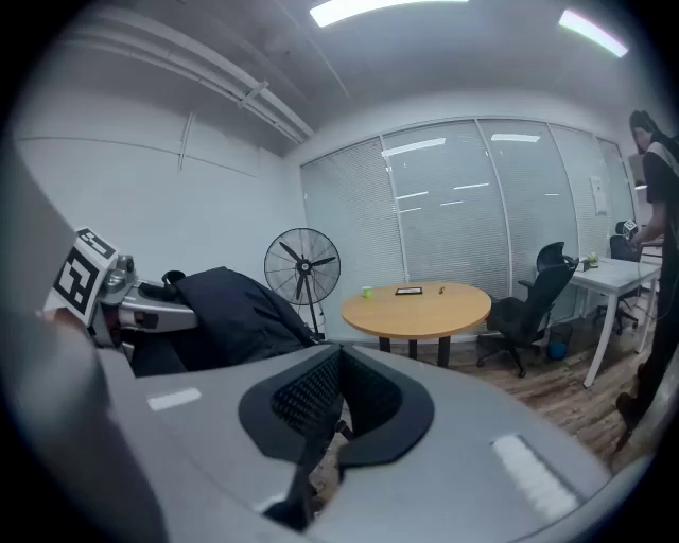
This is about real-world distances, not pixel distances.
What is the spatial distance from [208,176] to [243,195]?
39.6 centimetres

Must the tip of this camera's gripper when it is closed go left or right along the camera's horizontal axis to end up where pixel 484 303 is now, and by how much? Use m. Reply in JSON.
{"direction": "right", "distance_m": 0.780}

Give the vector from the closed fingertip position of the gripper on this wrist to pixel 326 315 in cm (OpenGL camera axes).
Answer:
(-19.8, -56.2, -192.4)

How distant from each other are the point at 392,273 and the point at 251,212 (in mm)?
1608

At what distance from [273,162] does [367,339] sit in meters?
2.57

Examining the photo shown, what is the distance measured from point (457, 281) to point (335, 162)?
6.176ft

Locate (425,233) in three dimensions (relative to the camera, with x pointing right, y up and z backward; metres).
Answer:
(0.830, 0.342, -1.460)

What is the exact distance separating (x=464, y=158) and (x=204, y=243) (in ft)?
8.30

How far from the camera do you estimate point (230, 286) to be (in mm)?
207

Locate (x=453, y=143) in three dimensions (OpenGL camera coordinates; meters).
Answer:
(1.143, 1.280, -1.192)

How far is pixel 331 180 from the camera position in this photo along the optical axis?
1.76 m

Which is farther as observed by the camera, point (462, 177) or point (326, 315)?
point (326, 315)

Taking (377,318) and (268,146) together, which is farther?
(268,146)

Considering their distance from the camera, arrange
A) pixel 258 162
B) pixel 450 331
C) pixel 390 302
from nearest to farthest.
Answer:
pixel 450 331 < pixel 390 302 < pixel 258 162

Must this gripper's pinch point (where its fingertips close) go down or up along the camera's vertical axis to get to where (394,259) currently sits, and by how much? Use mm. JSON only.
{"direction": "up", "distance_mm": 147}

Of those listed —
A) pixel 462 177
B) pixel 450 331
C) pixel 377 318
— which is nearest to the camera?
pixel 450 331

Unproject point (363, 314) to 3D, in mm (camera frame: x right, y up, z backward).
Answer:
(126, -272, -917)

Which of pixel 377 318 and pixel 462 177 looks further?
pixel 462 177

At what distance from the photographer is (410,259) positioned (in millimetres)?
1554

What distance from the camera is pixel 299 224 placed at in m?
1.97

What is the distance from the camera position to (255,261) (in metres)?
1.49

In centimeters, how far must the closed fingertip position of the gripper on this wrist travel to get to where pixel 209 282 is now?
19.8

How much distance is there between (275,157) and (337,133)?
0.89 m

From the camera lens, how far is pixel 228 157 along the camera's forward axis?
1256 millimetres

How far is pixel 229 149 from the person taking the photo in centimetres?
125.7

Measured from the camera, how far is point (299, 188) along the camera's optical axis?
6.264ft

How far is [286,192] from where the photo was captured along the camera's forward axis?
1.95m
